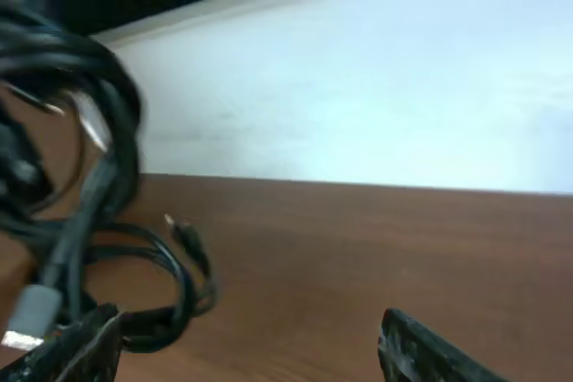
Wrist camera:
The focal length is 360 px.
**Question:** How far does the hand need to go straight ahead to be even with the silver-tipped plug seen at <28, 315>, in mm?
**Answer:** 31

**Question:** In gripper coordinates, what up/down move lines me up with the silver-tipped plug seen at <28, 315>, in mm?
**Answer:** down 25

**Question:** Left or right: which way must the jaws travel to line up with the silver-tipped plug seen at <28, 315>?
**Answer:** left

